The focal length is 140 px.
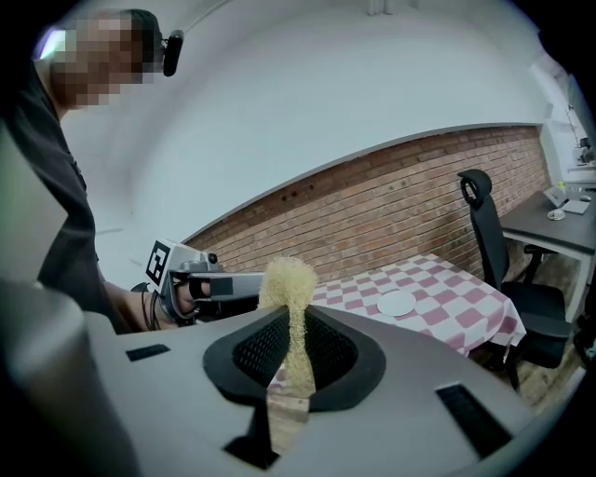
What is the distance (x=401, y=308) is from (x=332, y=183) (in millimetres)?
728

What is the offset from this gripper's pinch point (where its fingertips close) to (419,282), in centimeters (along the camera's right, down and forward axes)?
(56.3, 15.6, 39.6)

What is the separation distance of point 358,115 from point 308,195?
543 mm

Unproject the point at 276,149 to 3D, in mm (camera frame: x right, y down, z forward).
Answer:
(-120, -504, 731)

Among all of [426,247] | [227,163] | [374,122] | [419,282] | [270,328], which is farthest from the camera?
[227,163]

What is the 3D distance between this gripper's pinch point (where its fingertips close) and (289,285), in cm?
1.5

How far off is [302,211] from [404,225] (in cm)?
64.4

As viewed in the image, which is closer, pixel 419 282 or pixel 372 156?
pixel 419 282

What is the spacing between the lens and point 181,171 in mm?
977

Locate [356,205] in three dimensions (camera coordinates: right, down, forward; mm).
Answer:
(353, -188, 792)

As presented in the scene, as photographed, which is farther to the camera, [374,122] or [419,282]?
[374,122]

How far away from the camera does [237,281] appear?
14.3 cm

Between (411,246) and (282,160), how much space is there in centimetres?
92.4

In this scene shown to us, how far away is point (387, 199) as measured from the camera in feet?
2.40

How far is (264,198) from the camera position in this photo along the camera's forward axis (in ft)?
3.11

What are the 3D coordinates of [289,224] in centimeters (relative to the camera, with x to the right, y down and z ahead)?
(-5.2, -7.9, 92.9)

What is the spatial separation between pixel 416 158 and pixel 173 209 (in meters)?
1.95

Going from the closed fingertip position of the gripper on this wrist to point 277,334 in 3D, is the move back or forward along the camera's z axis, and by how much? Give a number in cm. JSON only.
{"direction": "back", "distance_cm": 2.2}

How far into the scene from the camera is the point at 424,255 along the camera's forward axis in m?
0.68

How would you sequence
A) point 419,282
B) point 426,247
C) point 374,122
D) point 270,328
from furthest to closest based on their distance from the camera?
point 426,247 > point 374,122 > point 419,282 > point 270,328

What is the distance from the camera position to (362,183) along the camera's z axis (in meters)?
0.76

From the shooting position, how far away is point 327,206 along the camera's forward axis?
0.84 metres

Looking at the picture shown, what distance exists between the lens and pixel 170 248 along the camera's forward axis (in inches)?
5.54

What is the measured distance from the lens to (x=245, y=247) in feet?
3.47

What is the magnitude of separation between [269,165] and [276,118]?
1.002 ft

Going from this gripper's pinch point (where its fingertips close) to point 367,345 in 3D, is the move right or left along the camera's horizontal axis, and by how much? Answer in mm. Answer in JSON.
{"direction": "right", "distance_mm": 38}

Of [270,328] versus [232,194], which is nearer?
[270,328]
